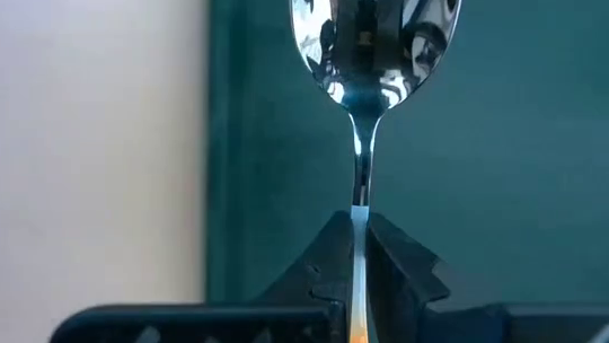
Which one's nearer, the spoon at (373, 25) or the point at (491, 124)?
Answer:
spoon at (373, 25)
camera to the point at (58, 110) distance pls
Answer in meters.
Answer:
0.193
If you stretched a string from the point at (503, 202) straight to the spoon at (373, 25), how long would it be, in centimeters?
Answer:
17.6
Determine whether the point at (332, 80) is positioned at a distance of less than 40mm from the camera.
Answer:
No
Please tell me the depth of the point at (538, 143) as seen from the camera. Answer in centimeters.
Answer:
21.5
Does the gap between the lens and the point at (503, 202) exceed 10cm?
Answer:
Yes
